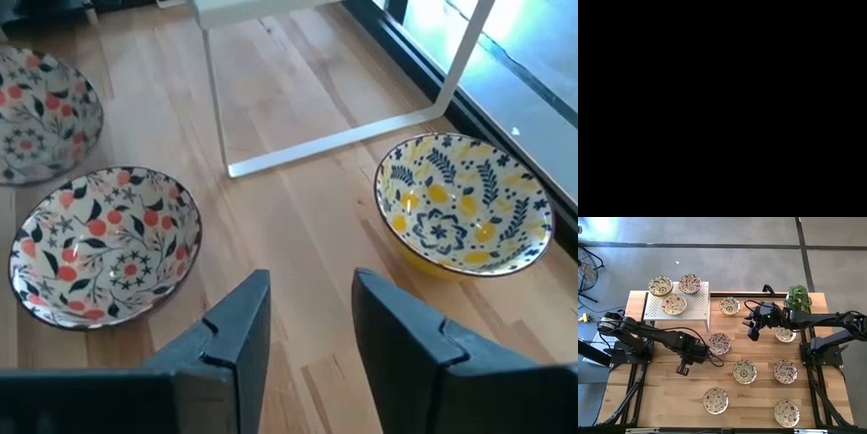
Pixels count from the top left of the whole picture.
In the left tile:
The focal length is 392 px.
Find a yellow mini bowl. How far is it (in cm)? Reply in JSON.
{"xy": [461, 214], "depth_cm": 31.1}
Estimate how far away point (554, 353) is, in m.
0.26
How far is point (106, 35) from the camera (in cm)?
47.0
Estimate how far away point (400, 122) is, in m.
0.38
